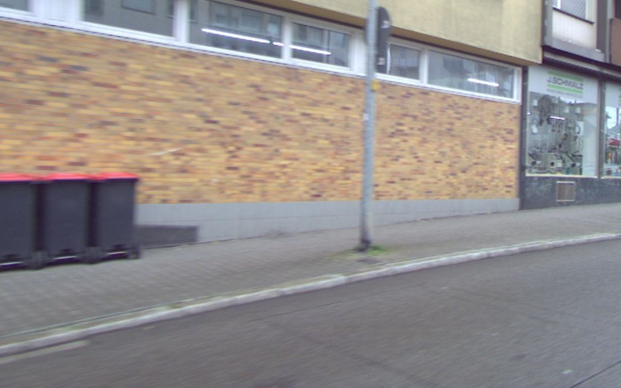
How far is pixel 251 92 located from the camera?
9.29 m

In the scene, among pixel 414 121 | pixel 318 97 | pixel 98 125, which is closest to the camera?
pixel 98 125

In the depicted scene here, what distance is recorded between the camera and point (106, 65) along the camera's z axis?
7.94 m

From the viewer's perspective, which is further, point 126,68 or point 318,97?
point 318,97

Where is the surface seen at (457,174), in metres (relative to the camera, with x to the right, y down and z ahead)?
(3.08, -0.40, 12.38)

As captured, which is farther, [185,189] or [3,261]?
[185,189]

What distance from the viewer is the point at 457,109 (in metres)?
12.3

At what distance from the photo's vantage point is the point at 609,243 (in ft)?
32.0

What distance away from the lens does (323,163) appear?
1024cm

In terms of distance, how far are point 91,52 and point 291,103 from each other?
3199 millimetres

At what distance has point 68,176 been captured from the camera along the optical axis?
714cm

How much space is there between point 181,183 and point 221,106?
127 centimetres

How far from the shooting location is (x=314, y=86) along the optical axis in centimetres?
1003

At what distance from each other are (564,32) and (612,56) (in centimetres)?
190

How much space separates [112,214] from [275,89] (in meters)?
3.33

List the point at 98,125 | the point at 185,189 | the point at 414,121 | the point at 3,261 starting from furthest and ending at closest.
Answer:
1. the point at 414,121
2. the point at 185,189
3. the point at 98,125
4. the point at 3,261

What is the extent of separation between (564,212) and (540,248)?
16.3 ft

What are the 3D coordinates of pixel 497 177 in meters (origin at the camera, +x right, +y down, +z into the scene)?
(4.24, -0.35, 13.27)

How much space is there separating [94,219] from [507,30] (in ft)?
30.5

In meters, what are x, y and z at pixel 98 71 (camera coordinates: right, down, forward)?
(-2.77, -1.56, 7.91)

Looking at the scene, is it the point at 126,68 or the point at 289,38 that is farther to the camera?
the point at 289,38

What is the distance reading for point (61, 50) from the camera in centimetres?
761

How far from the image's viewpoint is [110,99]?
8008 millimetres
